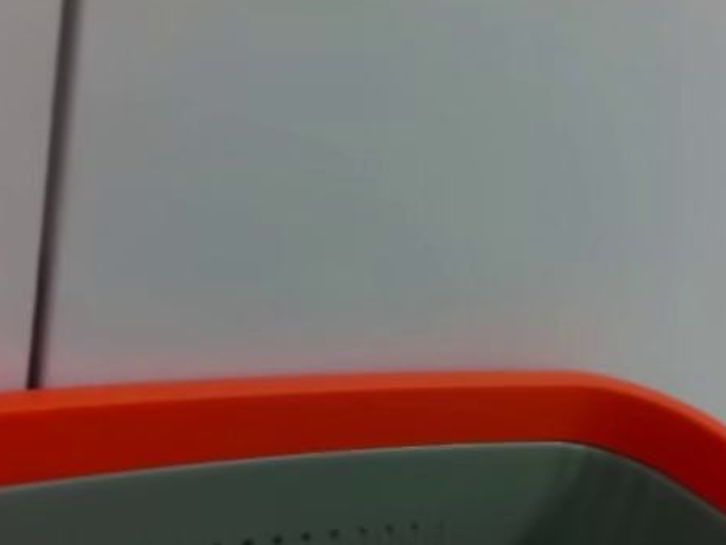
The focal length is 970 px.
does the spot at pixel (363, 518) exceed 75 centimeters in distance from the camera
Write 1 for yes and 0 for no.
0
Of the spot at pixel (100, 123) and the spot at pixel (621, 248), which has the smaller depth?
The spot at pixel (100, 123)
What's the z-distance of the spot at pixel (237, 494) from the camera?
29 centimeters
is the spot at pixel (111, 450) further away than 35 centimeters from cam
Write 1 for yes and 0 for no.
0
Say the depth of the spot at pixel (261, 124).
25 centimeters
How much distance separates the camera from the spot at pixel (626, 88)?
31 centimeters
